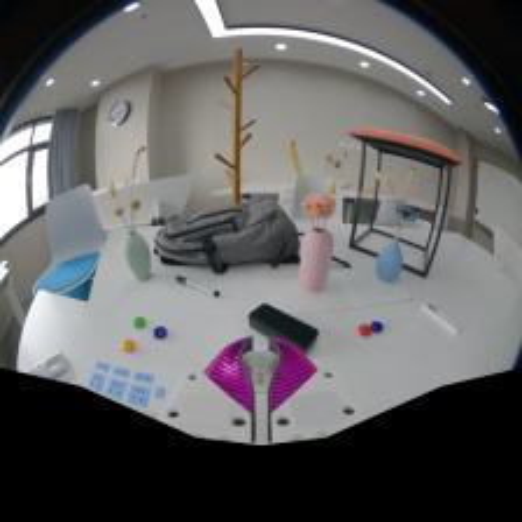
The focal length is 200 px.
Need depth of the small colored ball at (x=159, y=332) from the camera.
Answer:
35.0 cm
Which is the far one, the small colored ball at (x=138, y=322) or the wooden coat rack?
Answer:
The wooden coat rack
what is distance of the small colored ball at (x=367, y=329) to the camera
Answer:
36.1 cm
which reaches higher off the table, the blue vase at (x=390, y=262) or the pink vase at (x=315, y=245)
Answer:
The pink vase
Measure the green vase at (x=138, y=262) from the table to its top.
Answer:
13.8 cm
